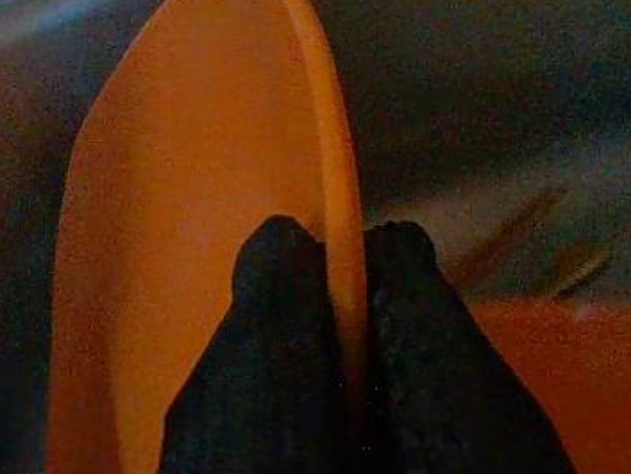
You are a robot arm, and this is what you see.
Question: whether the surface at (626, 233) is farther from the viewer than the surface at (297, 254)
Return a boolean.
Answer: True

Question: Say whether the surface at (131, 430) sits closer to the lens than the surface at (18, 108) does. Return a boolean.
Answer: True

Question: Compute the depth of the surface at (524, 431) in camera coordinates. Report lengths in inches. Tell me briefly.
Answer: Estimated at 2.5 inches.

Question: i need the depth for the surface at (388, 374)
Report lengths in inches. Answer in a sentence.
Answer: It's about 2.7 inches away.

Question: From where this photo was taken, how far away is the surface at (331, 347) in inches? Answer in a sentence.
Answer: It's roughly 2.9 inches from the lens.

